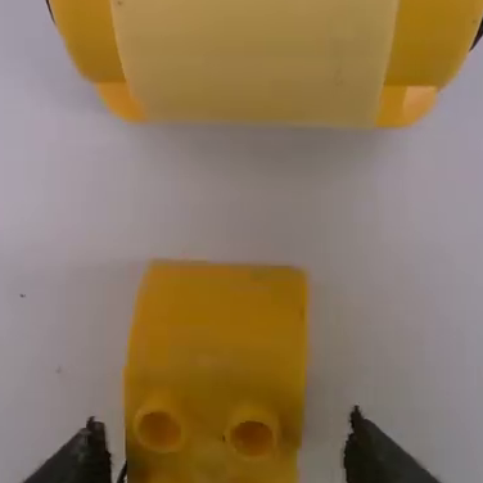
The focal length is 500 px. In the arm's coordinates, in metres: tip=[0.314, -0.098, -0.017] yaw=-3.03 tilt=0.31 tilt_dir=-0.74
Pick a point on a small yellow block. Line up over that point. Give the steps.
Small yellow block: pixel (216, 398)
Spot straight below the gripper: (223, 450)
Gap right in the image ≈ 0.002 m
Gap up in the image ≈ 0.015 m
Image right, in the arm's axes = (cos(yaw), sin(yaw)) = (cos(-3.03), sin(-3.03)) = (-0.994, -0.111)
Image up, in the arm's axes = (-sin(yaw), cos(yaw)) = (0.111, -0.994)
Move = gap right × image right + gap up × image up = 0.002 × (-0.994, -0.111) + 0.015 × (0.111, -0.994) = (0.000, -0.015) m
Target = tip + move = (0.314, -0.098) + (0.000, -0.015) = (0.314, -0.113) m
Distance to move = √(0.000² + (-0.015)²) = 0.015 m
Already lined up (within 0.02 m)? 0.015 < 0.02, so yes
